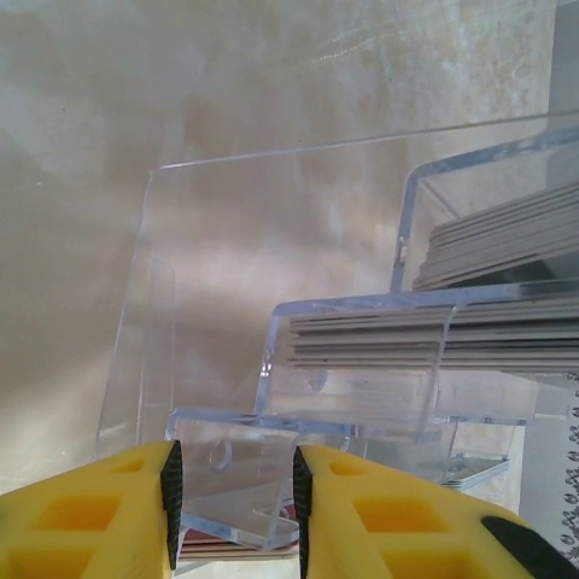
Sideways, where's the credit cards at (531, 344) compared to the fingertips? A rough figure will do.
0.04 m to the right
